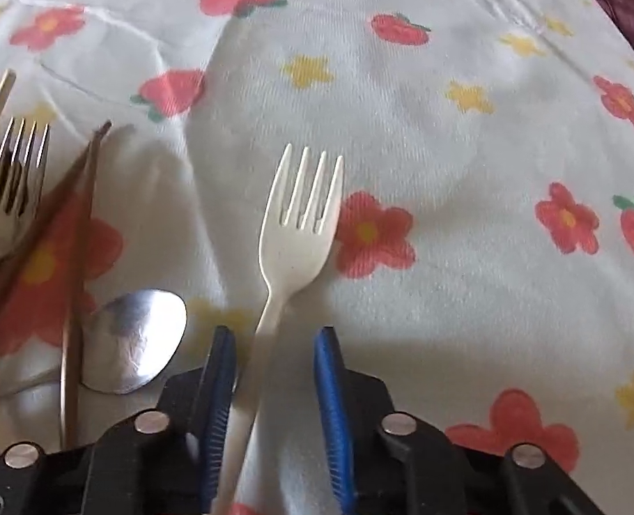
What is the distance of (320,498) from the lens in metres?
0.110

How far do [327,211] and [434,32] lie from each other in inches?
6.06

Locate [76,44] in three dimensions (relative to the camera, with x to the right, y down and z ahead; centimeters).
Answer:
(-13.7, -12.3, 19.7)

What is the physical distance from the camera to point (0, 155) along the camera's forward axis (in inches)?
5.26

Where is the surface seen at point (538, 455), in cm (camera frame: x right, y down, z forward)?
(4.4, 3.9, 7.0)

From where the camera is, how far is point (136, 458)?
0.065 meters

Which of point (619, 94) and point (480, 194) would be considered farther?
point (619, 94)

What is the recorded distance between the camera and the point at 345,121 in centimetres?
17.8

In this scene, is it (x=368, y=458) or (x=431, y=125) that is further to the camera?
(x=431, y=125)

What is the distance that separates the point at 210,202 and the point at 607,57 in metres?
0.313

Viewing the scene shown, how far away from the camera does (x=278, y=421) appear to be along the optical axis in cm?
12.0

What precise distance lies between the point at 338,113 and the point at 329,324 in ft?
0.313

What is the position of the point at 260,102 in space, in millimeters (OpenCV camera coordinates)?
(-24, -69, 180)

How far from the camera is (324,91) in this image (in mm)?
187

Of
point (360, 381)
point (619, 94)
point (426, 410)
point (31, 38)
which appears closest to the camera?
point (360, 381)

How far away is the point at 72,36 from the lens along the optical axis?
0.201 meters

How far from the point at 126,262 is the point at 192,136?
0.062 metres

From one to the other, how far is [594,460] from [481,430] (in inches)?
2.04

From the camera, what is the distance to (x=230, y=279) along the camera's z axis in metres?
0.140

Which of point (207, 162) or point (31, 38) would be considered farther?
point (31, 38)

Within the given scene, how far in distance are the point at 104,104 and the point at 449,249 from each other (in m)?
0.163

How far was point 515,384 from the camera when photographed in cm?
13.1

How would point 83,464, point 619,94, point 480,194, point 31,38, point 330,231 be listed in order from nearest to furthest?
point 83,464
point 330,231
point 480,194
point 31,38
point 619,94
